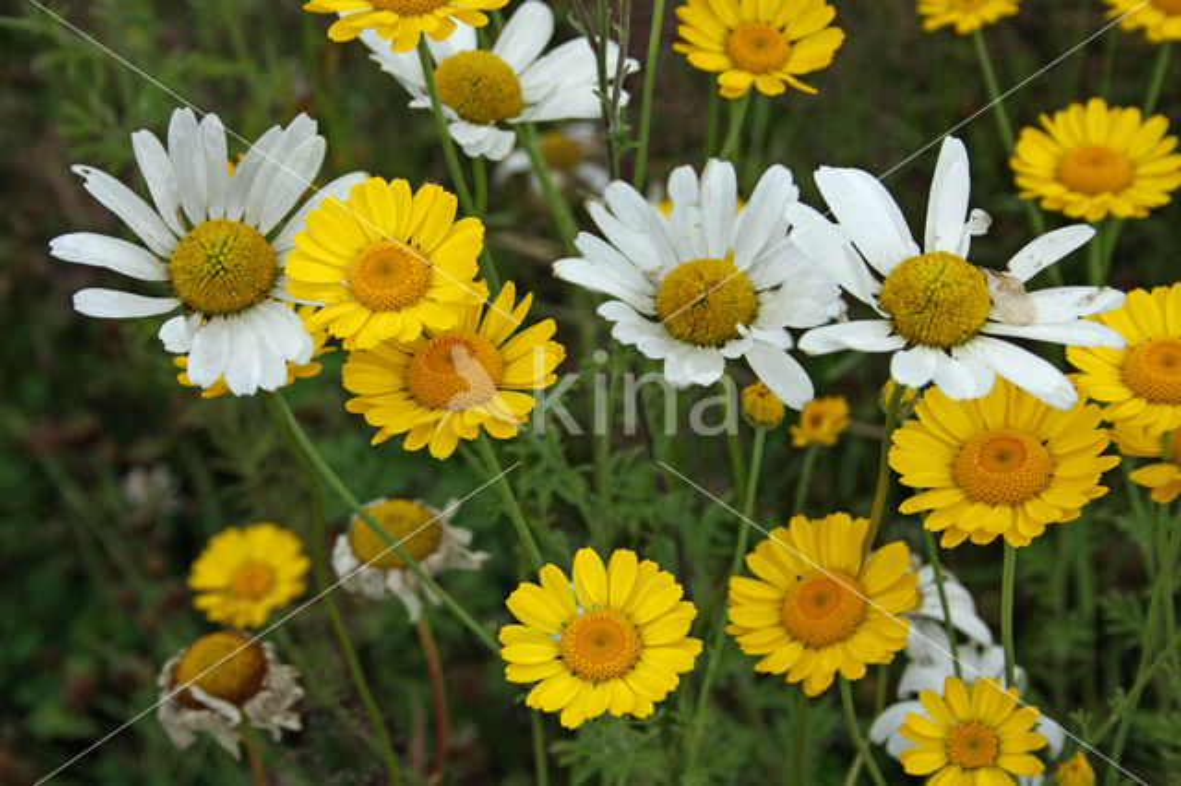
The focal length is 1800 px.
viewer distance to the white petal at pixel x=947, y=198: 23.0 cm
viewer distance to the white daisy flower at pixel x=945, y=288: 21.9 cm
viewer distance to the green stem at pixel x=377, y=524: 23.7 cm
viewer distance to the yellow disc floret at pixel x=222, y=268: 23.2 cm
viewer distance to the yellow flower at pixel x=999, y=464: 22.6 cm
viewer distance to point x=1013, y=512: 22.5 cm
